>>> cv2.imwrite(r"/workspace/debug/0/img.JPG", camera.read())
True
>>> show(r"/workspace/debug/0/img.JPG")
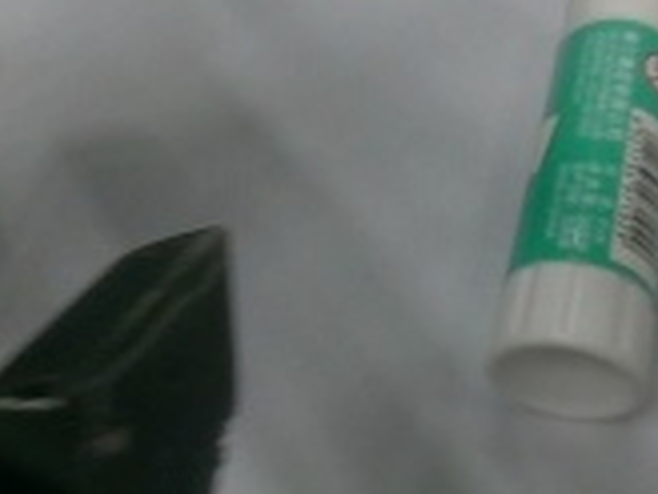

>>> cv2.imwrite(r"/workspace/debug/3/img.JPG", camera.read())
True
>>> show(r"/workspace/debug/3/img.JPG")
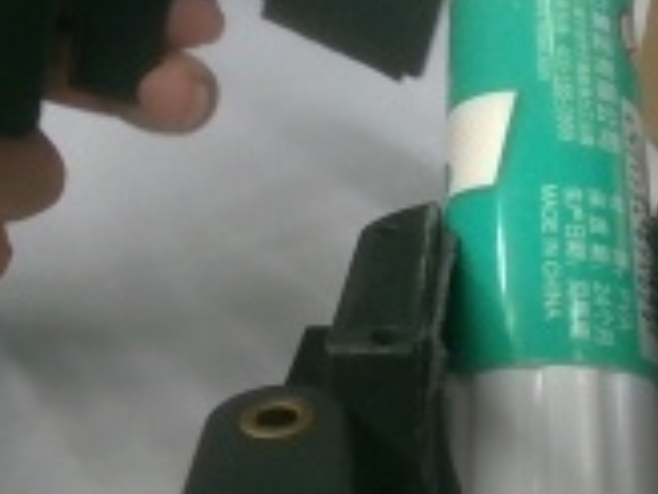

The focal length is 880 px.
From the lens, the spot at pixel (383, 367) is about 0.067 metres away.
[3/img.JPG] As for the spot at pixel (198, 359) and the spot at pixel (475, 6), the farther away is the spot at pixel (198, 359).
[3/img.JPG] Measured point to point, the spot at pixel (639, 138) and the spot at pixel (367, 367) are 0.042 metres apart.
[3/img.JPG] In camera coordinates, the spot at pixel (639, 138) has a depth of 0.089 metres.
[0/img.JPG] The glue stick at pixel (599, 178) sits 0.138 metres from the camera.
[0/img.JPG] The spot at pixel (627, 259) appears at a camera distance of 0.130 metres.
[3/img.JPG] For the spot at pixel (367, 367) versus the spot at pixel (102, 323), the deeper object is the spot at pixel (102, 323).
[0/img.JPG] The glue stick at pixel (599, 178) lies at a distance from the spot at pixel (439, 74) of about 0.074 metres.
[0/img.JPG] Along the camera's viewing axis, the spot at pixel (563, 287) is 0.128 metres out.
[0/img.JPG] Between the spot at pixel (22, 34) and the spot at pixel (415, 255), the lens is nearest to the spot at pixel (415, 255).
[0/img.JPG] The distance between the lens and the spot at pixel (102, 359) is 0.072 metres.
